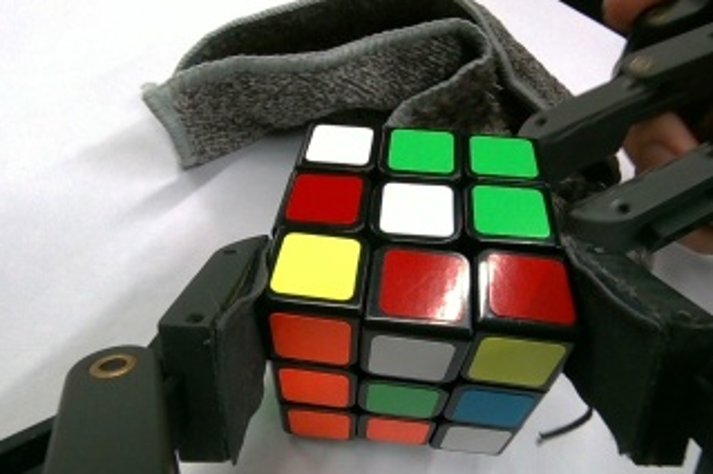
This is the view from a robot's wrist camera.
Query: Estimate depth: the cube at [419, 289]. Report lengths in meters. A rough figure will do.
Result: I'd say 0.08 m.
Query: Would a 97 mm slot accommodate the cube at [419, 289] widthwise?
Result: yes
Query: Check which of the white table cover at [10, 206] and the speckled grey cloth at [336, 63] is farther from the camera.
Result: The speckled grey cloth, by depth.
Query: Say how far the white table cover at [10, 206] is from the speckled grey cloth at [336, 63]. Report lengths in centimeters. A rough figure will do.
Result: I get 11 cm.
